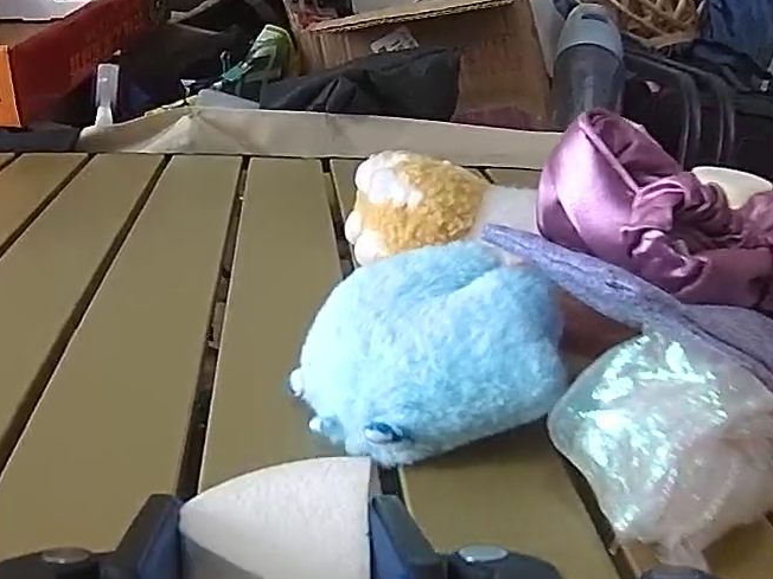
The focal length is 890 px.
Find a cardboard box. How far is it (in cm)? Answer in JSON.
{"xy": [490, 24], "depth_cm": 81.1}
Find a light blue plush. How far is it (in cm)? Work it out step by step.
Position in the image: (430, 349)
Edges: (297, 395), (557, 308)
Span in pixels = √((557 − 297)² + (395 − 308)²) = 274 px
Physical span ≈ 8.8 cm
Distance = focal length × physical span / span in pixels = 890 × 8.8 / 274 = 28.6 cm
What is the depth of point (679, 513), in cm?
20.2
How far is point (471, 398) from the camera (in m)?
0.258
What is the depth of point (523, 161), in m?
0.694
